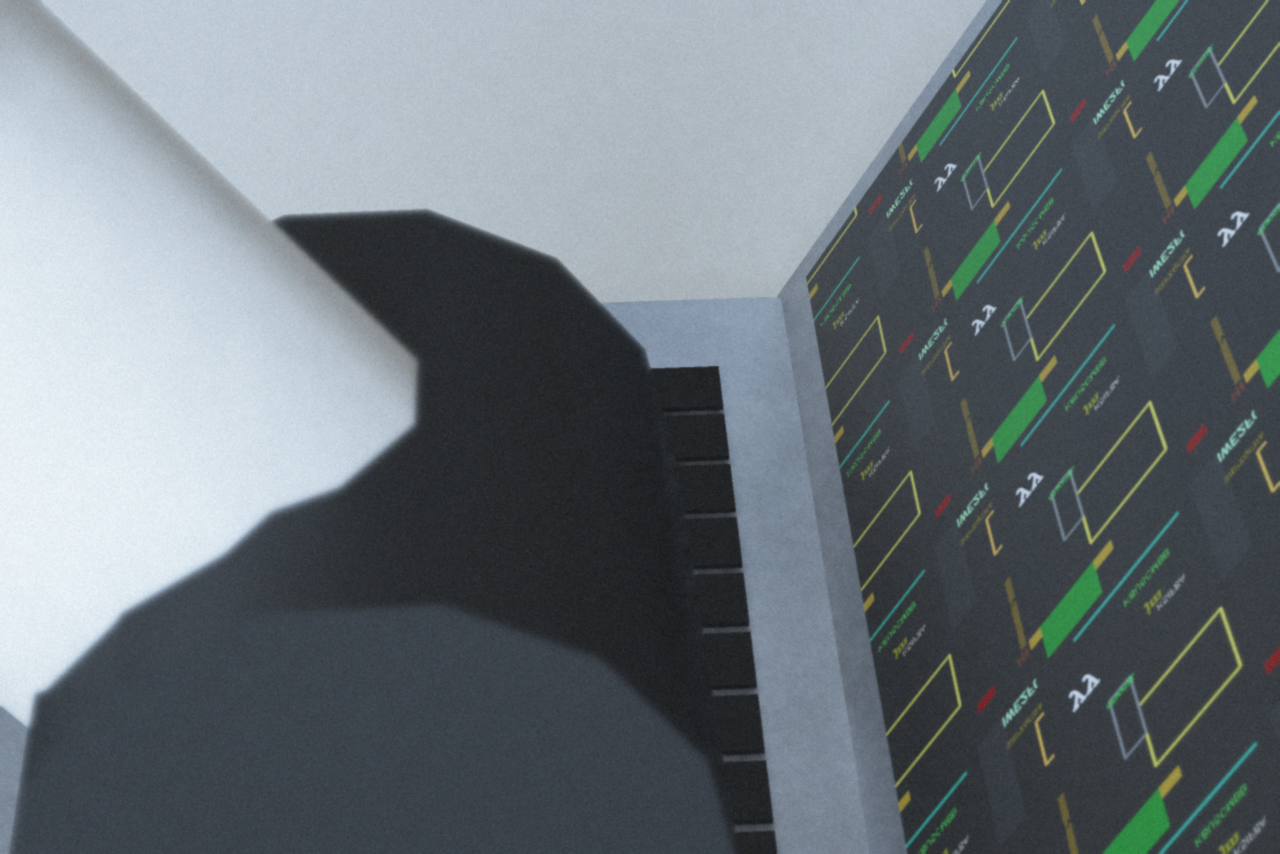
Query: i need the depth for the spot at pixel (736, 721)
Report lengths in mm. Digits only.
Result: 547
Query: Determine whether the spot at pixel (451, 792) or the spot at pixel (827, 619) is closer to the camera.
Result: spot at pixel (451, 792)
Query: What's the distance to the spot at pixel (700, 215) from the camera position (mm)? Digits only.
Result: 735
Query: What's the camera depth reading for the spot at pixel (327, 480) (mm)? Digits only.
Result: 244
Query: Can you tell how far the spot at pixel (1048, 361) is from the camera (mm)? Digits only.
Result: 539
